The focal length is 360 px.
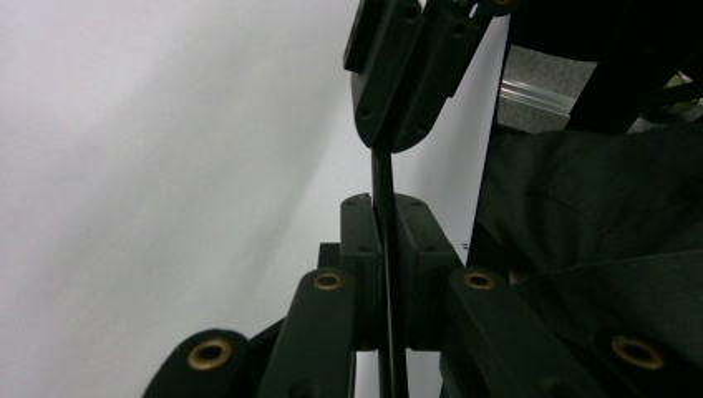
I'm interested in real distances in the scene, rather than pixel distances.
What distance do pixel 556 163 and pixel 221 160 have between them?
244 millimetres

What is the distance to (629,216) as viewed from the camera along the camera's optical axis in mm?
225

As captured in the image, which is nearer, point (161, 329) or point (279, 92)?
point (161, 329)

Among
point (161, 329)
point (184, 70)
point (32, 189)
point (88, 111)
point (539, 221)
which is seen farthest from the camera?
point (539, 221)

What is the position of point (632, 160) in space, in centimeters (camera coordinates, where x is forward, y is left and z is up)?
(24.0, -18.9, 2.6)

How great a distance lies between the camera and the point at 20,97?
0.193 meters

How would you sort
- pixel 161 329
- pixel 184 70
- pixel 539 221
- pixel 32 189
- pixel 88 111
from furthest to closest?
pixel 539 221 → pixel 184 70 → pixel 88 111 → pixel 32 189 → pixel 161 329

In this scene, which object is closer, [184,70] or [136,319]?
[136,319]

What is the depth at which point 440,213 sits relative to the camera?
0.607 feet

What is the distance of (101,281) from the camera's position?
15.0 cm

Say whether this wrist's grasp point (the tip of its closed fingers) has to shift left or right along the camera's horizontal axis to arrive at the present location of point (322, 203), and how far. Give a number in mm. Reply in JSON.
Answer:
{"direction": "left", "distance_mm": 24}

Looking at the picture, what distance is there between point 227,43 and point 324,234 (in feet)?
0.482

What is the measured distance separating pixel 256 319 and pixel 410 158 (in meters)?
0.114

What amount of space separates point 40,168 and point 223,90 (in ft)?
0.320

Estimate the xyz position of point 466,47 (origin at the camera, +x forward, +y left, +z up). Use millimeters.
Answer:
(93, -30, 39)

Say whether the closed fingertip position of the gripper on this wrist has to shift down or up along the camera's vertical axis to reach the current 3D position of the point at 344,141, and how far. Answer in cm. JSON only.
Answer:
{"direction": "up", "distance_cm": 3.9}

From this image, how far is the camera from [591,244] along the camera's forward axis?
0.231m

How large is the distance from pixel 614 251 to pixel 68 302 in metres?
0.288

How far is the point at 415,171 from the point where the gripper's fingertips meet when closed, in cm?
8.8

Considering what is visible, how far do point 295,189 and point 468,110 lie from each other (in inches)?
4.68

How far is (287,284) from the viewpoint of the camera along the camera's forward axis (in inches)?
6.22

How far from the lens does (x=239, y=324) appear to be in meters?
0.148

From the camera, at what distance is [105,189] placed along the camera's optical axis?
17.1 centimetres

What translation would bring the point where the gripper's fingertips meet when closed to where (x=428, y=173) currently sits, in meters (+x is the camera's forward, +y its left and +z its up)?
(0.083, -0.032, 0.022)

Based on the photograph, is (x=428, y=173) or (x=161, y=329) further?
(x=428, y=173)

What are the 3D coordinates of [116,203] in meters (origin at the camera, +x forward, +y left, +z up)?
(0.168, 0.111, -0.002)

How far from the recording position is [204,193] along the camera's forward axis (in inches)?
6.92
